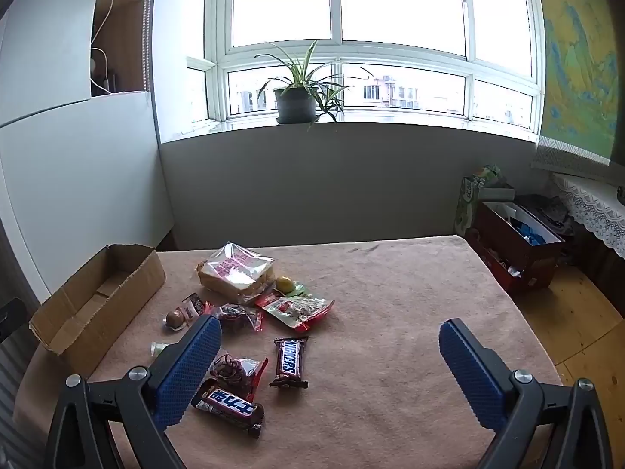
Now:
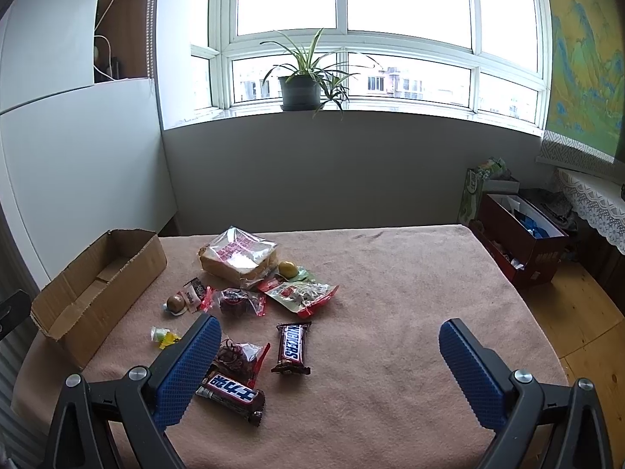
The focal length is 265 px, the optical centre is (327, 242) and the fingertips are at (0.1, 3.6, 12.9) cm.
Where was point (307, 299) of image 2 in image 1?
[304, 314]
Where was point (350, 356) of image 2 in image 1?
[346, 369]
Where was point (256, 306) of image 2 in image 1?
[254, 321]
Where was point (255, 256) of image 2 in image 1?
[252, 272]
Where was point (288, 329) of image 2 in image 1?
[286, 344]
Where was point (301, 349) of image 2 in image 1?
[299, 364]
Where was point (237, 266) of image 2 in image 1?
[234, 282]
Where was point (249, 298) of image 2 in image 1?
[247, 314]
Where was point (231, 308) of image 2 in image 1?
[229, 323]
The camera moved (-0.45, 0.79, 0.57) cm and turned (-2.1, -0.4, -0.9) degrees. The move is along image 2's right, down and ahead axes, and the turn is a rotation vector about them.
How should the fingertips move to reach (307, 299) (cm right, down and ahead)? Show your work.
In image 1: (304, 314)
Lens distortion: small
Without the rotation = (304, 314) rotated by (2.1, 0.4, 0.9) degrees = (305, 303)
Disparity in y = 303 - 299 = 4 px, too small to triangulate
Depth by eye ~ 33.4 cm
Right of the camera = (x - centre x) * depth / focal length = (307 - 327) * 33.4 / 265 = -2.5 cm
Down from the camera = (y - centre y) * depth / focal length = (299 - 242) * 33.4 / 265 = 7.2 cm
Offset = (right, down, depth) - fingertips = (-2.5, 7.2, 33.4) - (0.1, 3.6, 12.9) = (-2.6, 3.6, 20.5) cm
Between the fingers? no
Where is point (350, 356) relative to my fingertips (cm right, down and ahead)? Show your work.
In image 1: (346, 369)
Lens distortion: small
Without the rotation = (346, 369) rotated by (2.1, 0.4, 0.9) degrees = (346, 358)
Disparity in x = 346 - 350 = -4 px, too small to triangulate
Depth by eye ~ 26.9 cm
Right of the camera ~ 2.5 cm
Down from the camera ~ 12.4 cm
Offset = (right, down, depth) - fingertips = (2.5, 12.4, 26.9) - (0.1, 3.6, 12.9) = (2.4, 8.8, 14.0) cm
Between the fingers? no
